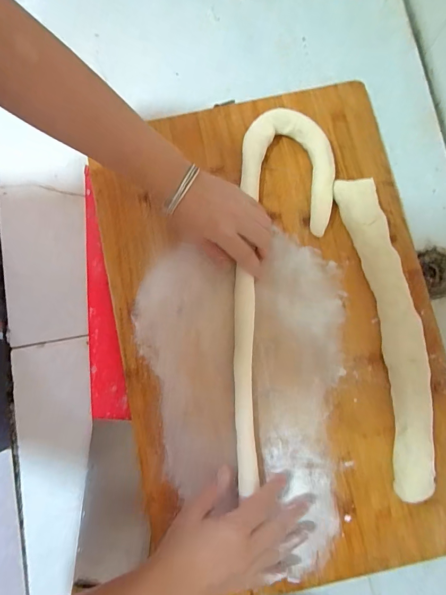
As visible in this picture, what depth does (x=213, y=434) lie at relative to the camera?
0.398 metres

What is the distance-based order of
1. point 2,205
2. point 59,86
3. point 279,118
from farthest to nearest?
point 2,205
point 279,118
point 59,86

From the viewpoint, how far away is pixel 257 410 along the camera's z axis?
0.413 metres

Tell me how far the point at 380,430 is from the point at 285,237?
0.806 feet

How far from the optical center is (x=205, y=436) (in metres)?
0.398

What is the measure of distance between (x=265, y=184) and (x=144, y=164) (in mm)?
165

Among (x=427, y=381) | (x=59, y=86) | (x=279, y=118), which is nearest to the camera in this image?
(x=59, y=86)

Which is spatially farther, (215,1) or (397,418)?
(215,1)

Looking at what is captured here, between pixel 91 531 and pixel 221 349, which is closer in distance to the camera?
pixel 221 349

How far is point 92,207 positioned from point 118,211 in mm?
44

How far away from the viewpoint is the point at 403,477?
380 mm

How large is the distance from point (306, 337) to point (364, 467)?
0.156 meters

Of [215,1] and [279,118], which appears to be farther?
[215,1]

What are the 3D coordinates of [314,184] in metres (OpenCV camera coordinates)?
(0.111, -0.137, 0.433)

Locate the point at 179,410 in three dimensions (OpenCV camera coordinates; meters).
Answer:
(-0.049, 0.129, 0.406)

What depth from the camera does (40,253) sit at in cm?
47.5

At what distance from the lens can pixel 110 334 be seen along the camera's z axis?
443 mm

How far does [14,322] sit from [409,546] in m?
0.527

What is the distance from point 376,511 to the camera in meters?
0.389

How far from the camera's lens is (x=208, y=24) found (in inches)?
20.65

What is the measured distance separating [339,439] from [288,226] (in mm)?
253

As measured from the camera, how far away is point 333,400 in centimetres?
40.9

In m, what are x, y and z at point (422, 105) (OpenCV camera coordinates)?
(0.272, -0.261, 0.487)
